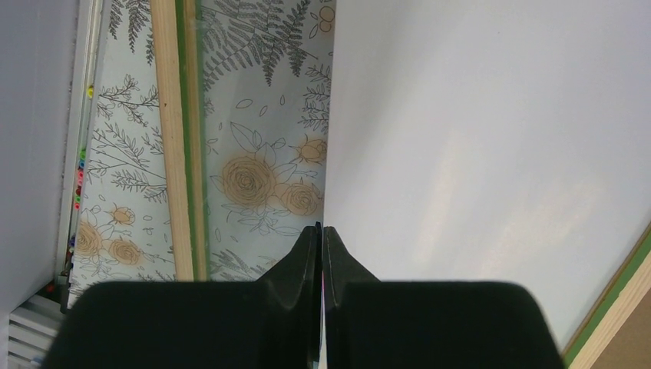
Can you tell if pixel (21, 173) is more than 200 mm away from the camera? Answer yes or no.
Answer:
Yes.
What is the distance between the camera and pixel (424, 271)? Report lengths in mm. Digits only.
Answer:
254
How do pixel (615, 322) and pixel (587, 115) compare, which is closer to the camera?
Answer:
pixel (587, 115)
